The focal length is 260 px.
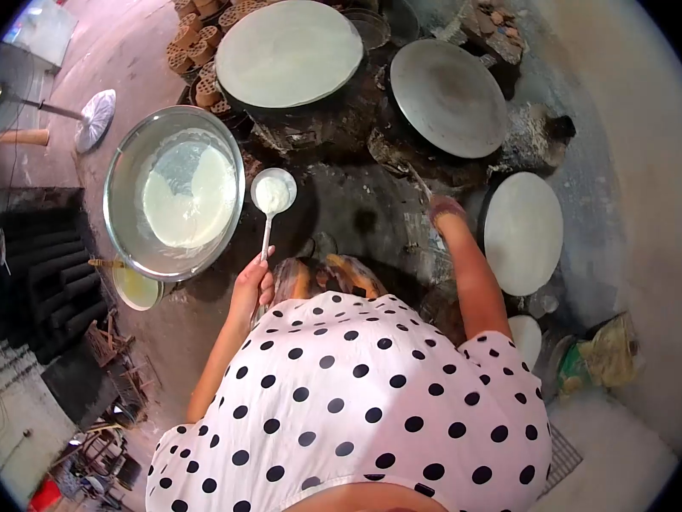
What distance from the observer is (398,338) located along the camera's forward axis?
0.284 m

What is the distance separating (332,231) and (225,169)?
0.757 meters

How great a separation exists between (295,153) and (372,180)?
438 millimetres

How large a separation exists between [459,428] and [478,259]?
0.319 metres

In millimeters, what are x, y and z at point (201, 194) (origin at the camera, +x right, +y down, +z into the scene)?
(-485, -219, 801)

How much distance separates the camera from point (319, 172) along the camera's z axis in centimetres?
131.5

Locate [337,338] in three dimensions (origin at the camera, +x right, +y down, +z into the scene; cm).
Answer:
(-0.4, 9.5, 29.2)

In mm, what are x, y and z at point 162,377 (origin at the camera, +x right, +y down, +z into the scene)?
(-1410, 953, 1548)

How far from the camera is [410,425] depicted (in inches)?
7.51

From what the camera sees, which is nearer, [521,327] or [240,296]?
[240,296]

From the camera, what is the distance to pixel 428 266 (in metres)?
1.214

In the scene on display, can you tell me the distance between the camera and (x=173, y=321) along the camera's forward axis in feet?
4.743

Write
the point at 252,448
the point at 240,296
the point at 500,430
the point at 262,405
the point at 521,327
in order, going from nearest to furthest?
the point at 500,430, the point at 252,448, the point at 262,405, the point at 240,296, the point at 521,327

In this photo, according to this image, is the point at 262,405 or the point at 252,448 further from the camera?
the point at 262,405

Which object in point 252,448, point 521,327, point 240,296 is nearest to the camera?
point 252,448

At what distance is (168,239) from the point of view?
2.685 feet

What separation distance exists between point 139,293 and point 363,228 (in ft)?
3.765

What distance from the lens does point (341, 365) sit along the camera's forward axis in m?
0.260

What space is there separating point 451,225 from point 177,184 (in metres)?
0.890

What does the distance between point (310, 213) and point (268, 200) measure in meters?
0.913

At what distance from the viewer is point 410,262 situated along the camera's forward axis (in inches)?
56.51

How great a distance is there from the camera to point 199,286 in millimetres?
1378
